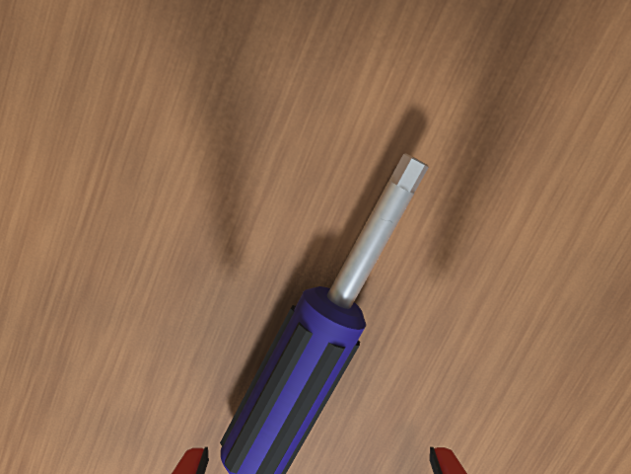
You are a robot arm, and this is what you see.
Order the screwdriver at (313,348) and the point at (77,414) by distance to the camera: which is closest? The screwdriver at (313,348).
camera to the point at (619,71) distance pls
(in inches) 6.6 in.
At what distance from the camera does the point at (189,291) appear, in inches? 7.5 in.
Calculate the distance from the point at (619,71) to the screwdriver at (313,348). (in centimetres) 13.5 cm.
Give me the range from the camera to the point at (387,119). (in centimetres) 17.4 cm.
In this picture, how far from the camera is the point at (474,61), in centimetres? 16.8 cm.
